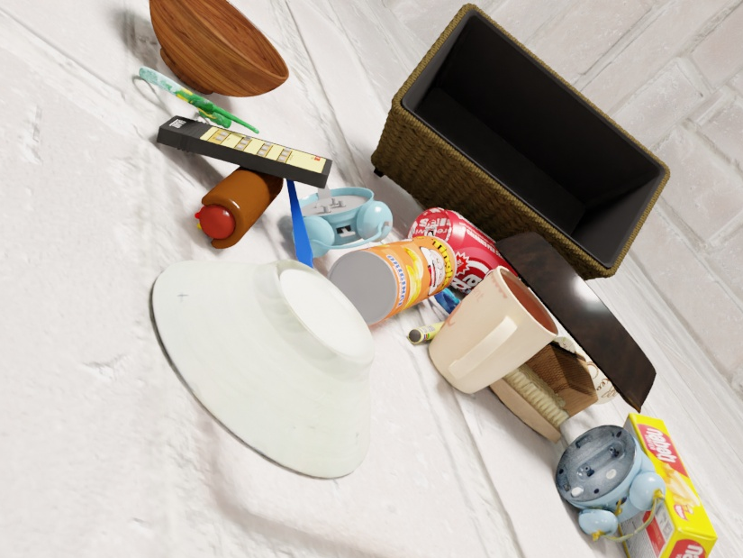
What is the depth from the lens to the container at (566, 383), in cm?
95.3
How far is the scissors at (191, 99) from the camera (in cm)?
69.2
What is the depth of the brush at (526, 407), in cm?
86.8
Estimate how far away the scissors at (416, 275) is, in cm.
89.5
